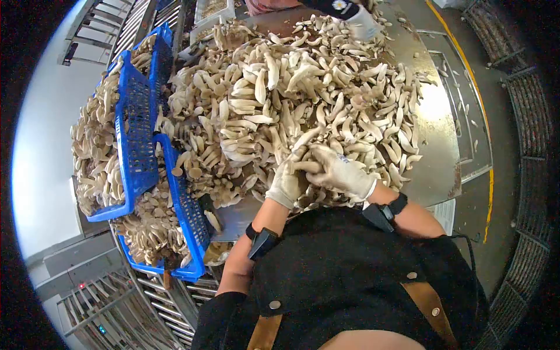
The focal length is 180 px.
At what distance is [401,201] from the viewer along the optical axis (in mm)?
295

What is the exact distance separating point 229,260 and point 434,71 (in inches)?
35.62

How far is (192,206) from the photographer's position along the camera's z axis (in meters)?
0.557

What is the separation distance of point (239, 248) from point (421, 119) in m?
0.655

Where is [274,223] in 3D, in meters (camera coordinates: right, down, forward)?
(-0.023, 0.089, 0.367)

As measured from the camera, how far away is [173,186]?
44.2 cm

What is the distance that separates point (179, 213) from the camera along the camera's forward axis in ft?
1.461

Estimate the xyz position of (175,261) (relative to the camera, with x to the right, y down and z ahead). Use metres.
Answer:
(-0.472, 0.343, 0.600)

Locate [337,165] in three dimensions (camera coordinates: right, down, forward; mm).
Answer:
(98, -30, 330)

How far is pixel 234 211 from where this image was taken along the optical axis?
0.641 meters

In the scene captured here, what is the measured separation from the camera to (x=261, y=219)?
371mm

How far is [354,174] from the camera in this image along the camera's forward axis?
32.6cm

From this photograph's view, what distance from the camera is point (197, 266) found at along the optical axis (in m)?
0.460

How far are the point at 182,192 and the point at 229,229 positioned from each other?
23.0 cm

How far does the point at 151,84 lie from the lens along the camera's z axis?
454mm
